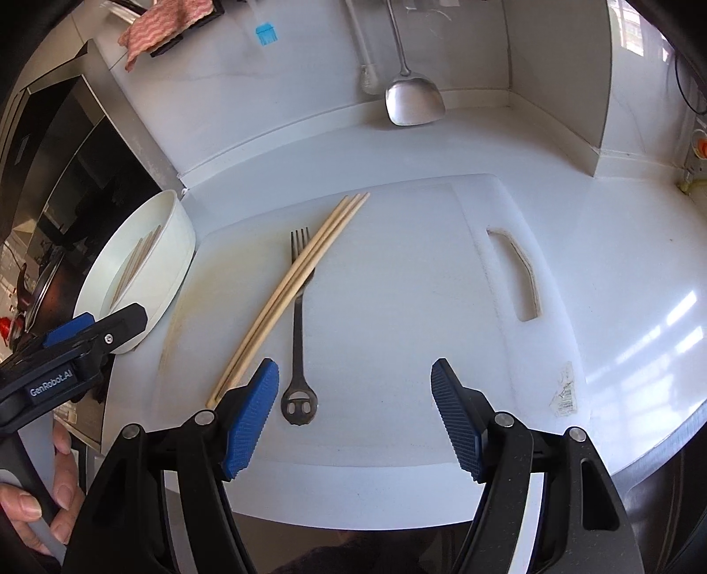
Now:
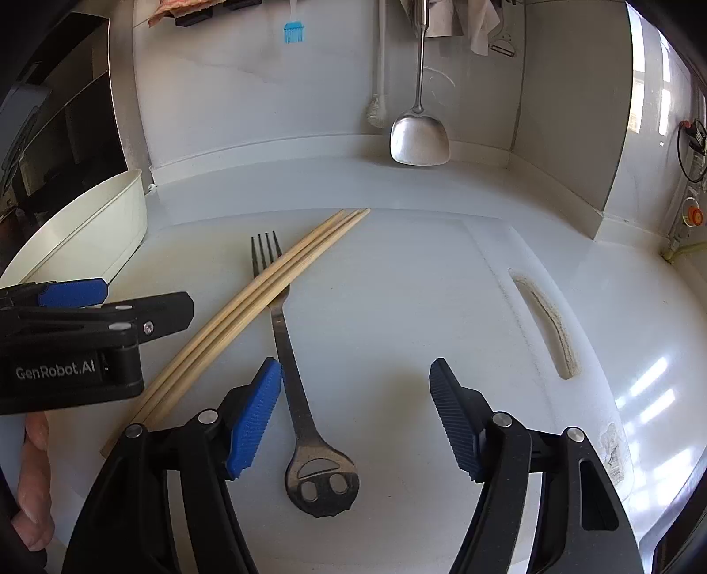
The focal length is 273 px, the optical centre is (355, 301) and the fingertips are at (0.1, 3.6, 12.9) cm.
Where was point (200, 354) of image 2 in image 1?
[254, 340]
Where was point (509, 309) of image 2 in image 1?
[480, 264]
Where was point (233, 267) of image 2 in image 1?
[276, 258]
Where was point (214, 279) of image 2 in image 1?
[262, 271]
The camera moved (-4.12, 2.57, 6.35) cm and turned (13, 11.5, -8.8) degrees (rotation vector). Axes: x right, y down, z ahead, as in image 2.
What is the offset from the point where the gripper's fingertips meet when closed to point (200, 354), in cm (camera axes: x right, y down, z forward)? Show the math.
In image 1: (254, 340)
Lens distortion: too large to triangulate
Depth ≈ 12.7 cm
Right of the camera ≈ -8.3 cm
Down from the camera ≈ 2.9 cm
Offset = (right, down, depth) - fingertips = (-8.3, 2.9, 12.7) - (0.1, 3.6, 12.9) = (-8.4, -0.7, -0.2) cm
Between the fingers? no
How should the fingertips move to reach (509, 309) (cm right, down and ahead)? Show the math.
In image 1: (480, 264)
Lens distortion: large, but it has little effect on this depth
Without the rotation = (480, 264) rotated by (-13, -11.5, 8.8) degrees = (418, 341)
Parallax in x = 418 - 509 = -91 px
Pixels from centre = 418 - 355 = 63 px
Depth = (focal length * move right - pixels from centre * move ahead) / parallax = (273 * (-4.12) - 63 * 6.35) / (-91) = (-1124.76 - 400.05) / (-91) = -1524.81 / (-91) = 16.8 cm
Right of the camera ≈ 10.7 cm
Down from the camera ≈ 0.6 cm
Offset = (right, down, depth) - fingertips = (10.7, 0.6, 16.8) - (0.1, 3.6, 12.9) = (10.6, -3.0, 3.9) cm
Between the fingers? no
